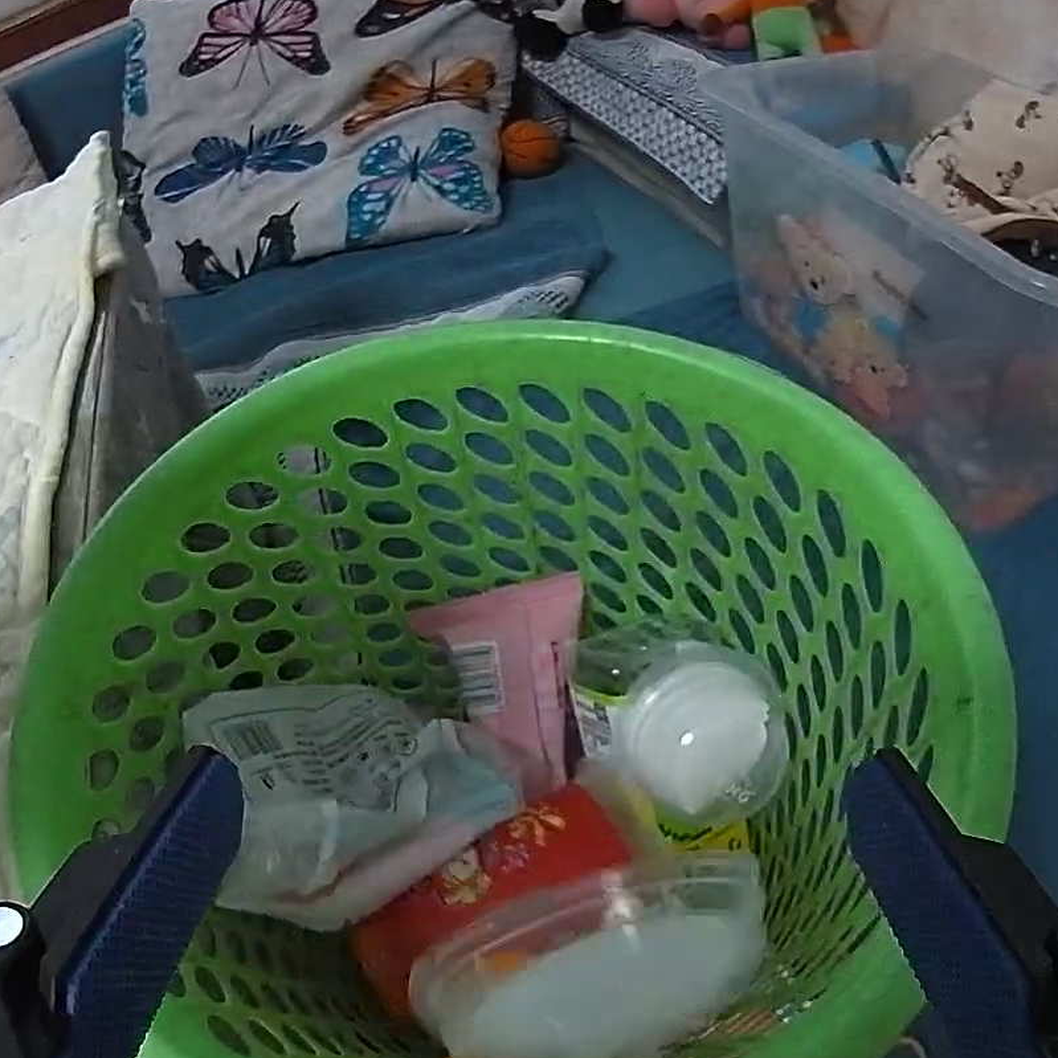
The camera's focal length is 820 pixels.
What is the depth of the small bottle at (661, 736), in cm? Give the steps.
Physical size ≈ 8.0 cm
Edge pixels: (580, 736), (785, 736)
Size in pixels = 785 - 580 = 205 px
Distance = focal length * physical size / size in pixels = 820 * 8.0 / 205 = 32.0 cm
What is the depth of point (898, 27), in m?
0.716
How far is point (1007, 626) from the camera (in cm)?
51.9
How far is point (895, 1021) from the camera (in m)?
0.128
